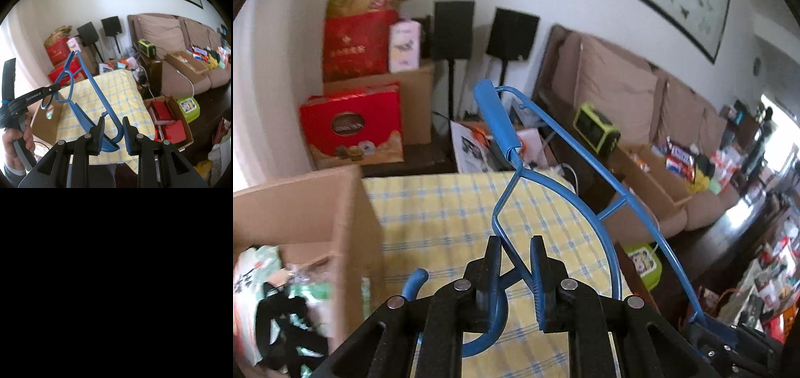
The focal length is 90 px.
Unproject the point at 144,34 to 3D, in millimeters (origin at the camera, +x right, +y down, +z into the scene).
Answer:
(311, -618, 699)

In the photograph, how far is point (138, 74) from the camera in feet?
2.09

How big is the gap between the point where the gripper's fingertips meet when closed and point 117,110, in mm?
151

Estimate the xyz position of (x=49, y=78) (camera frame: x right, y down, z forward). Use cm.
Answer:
(-62.7, -16.8, 69.7)

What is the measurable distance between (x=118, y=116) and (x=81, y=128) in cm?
12.9

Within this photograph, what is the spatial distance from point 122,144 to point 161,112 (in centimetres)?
36.2

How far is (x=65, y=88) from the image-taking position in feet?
1.58

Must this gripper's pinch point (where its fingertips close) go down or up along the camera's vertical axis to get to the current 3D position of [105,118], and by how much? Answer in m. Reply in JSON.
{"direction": "down", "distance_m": 0.033}

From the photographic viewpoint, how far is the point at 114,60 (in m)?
0.82

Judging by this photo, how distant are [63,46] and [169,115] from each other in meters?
1.00

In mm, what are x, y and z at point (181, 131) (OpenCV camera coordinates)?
(366, 191, 347)

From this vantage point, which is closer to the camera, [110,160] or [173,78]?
[110,160]

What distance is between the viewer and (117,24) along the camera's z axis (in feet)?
2.36

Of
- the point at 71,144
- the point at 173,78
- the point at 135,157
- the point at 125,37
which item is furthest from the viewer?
the point at 125,37

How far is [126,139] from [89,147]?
0.121 feet

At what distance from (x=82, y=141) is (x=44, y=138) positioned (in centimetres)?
26.5

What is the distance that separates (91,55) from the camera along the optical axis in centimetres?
89.6

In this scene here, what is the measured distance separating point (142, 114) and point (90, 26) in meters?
0.83

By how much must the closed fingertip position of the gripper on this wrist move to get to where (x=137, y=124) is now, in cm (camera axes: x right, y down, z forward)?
(6.5, 4.0, 9.7)

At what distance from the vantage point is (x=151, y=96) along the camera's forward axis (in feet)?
1.97

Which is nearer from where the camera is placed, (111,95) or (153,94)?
(111,95)

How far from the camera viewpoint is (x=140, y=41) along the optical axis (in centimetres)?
52.9

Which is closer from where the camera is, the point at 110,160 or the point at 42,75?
the point at 110,160

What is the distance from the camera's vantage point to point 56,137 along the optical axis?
0.851ft

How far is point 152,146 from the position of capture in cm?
6.4

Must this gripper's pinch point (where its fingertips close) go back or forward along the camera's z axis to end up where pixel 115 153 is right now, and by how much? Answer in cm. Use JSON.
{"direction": "forward", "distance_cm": 5.8}

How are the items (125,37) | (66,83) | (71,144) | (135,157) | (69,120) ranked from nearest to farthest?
(71,144) < (135,157) < (69,120) < (66,83) < (125,37)
